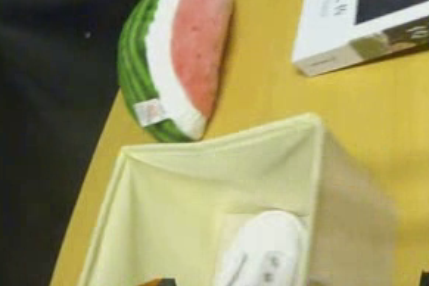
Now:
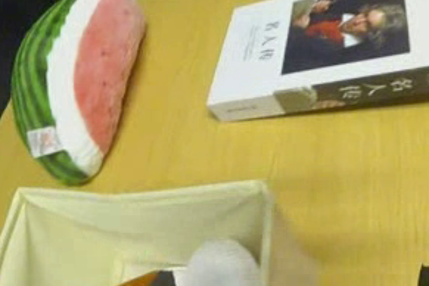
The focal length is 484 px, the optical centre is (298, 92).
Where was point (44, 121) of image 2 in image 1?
[149, 94]
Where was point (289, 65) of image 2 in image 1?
[361, 16]
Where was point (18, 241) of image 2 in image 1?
[123, 195]
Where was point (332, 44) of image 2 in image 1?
out of view
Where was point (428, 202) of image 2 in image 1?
out of view
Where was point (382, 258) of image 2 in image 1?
out of view
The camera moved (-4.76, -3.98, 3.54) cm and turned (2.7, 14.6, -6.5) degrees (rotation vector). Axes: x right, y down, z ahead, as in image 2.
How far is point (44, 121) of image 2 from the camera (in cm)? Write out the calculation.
Match in image 1: (149, 94)
Lens distortion: too large to triangulate
Estimated depth ≈ 49.6 cm
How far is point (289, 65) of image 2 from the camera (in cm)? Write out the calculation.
Match in image 1: (361, 16)
Lens distortion: too large to triangulate
Estimated depth ≈ 50.7 cm
